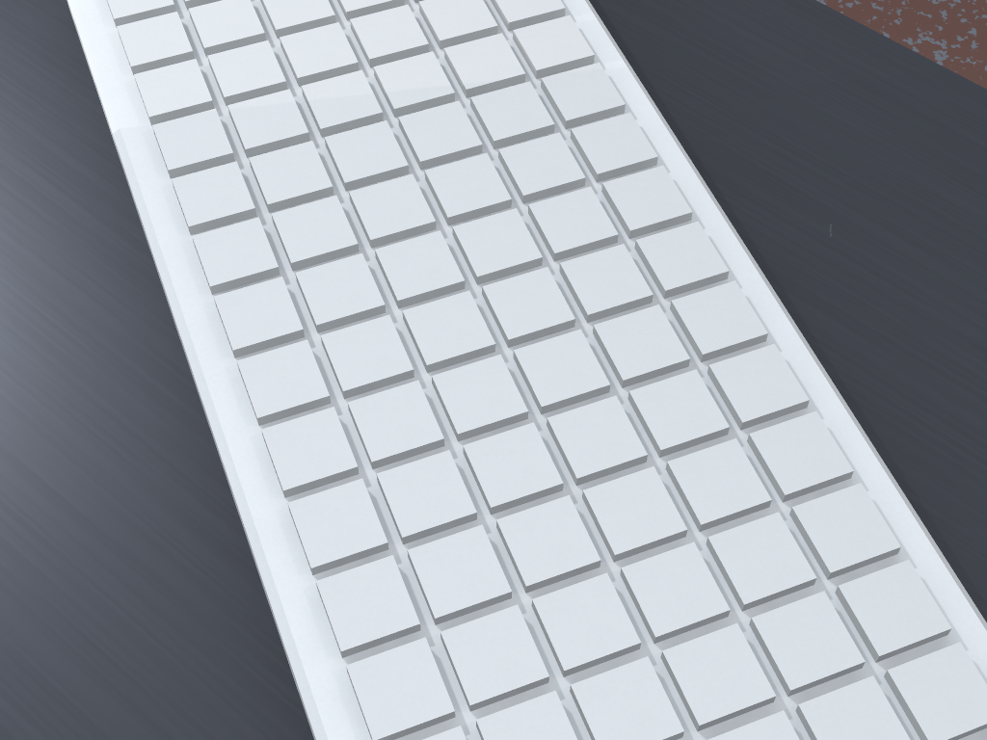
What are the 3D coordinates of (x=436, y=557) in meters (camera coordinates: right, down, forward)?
(-0.011, 0.037, 0.292)

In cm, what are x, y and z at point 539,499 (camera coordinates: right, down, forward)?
(0.9, 2.7, 30.3)

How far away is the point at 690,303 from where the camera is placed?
329mm

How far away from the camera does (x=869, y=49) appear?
40.2 centimetres

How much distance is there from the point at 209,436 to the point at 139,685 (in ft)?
0.20

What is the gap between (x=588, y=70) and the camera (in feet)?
1.22

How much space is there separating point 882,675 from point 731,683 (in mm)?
30

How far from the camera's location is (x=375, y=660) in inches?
10.99

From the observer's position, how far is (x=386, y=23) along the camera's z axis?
15.02 inches

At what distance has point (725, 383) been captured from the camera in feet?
1.04

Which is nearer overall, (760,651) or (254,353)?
(760,651)

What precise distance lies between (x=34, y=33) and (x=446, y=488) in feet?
0.64

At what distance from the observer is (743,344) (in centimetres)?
32.4

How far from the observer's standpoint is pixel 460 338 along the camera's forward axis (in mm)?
323

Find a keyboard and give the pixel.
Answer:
(514, 388)

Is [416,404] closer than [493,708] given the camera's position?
No

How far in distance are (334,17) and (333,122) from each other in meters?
0.04

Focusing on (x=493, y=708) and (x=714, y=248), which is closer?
(x=493, y=708)
